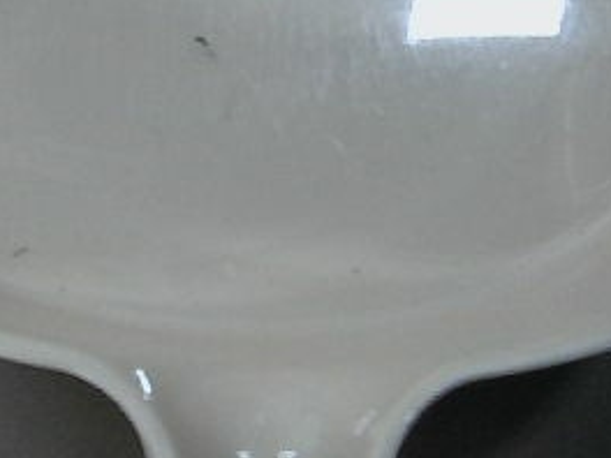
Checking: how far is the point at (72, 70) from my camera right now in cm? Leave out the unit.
20.3
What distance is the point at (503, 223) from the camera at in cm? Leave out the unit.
20.7
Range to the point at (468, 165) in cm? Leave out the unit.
20.8
